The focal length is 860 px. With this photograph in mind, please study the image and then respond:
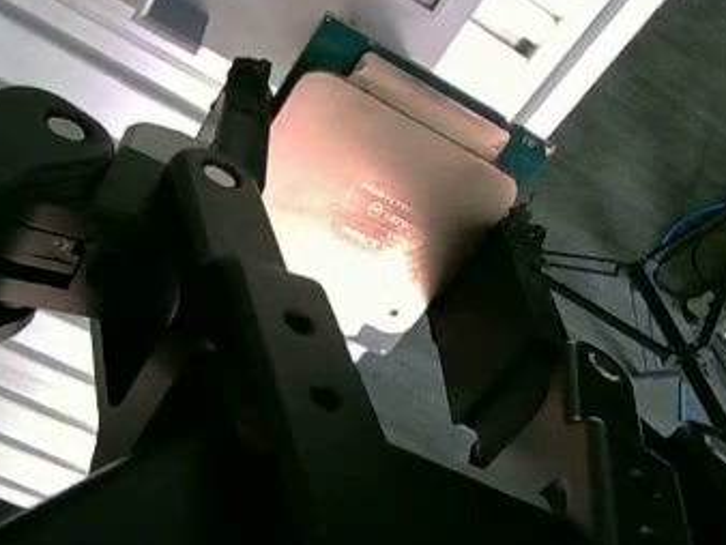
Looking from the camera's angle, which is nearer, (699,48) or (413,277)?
(413,277)

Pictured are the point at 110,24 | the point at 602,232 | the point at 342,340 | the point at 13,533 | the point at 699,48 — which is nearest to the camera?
the point at 13,533

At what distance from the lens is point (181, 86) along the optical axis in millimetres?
431

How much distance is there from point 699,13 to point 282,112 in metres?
1.32

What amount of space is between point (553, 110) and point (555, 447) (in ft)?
1.20

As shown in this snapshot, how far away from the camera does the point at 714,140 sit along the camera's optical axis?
1.42 meters

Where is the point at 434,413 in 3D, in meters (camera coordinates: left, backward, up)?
(-0.143, -1.751, -0.284)

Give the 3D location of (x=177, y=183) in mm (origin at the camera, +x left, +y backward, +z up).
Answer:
(23, -103, 11)

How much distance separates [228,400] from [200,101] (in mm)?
377

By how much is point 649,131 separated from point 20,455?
114.5cm

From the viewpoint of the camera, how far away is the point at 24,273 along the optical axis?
0.329 ft

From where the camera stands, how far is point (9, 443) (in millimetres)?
563

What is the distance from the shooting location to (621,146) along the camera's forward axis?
1.42 meters

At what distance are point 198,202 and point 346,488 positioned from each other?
0.139 feet

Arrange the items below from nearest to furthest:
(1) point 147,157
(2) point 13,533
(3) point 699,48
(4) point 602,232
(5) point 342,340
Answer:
1. (2) point 13,533
2. (5) point 342,340
3. (1) point 147,157
4. (3) point 699,48
5. (4) point 602,232

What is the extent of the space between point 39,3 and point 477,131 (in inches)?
13.09

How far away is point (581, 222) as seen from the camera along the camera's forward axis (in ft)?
4.92

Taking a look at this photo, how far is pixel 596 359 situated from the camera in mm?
124

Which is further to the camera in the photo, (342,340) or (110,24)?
(110,24)

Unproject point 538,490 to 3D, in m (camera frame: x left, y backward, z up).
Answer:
(-0.021, -0.105, -0.026)

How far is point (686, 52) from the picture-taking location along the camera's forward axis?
1329 millimetres

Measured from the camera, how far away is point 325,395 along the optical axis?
0.261 ft

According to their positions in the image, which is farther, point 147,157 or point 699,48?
point 699,48
